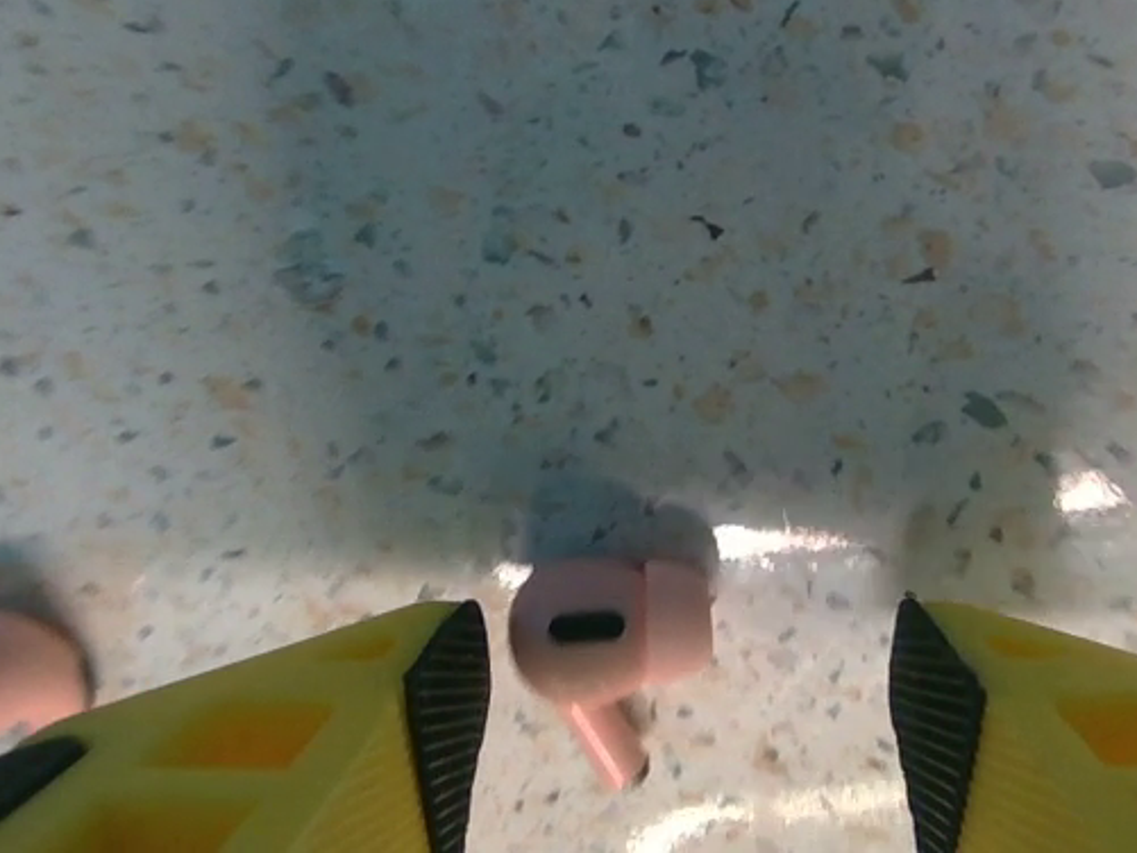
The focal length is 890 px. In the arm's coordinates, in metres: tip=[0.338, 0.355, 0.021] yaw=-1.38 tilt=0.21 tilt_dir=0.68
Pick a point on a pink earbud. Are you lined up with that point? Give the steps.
Pink earbud: at (604, 627)
Where the gripper would land: (688, 645)
Error right in the image ≈ -0.007 m
Error up in the image ≈ 0.003 m
Image right, in the arm's axes = (cos(yaw), sin(yaw)) = (cos(-1.38), sin(-1.38)) = (0.190, -0.982)
Image up, in the arm's axes = (-sin(yaw), cos(yaw)) = (0.982, 0.190)
Move = error right × image right + error up × image up = -0.007 × (0.190, -0.982) + 0.003 × (0.982, 0.190) = (0.002, 0.007) m
Goal = tip + move = (0.338, 0.355) + (0.002, 0.007) = (0.340, 0.362) m
Distance to move = √(0.002² + 0.007²) = 0.007 m
Lined up (within 0.02 m)? 0.007 < 0.02, so yes
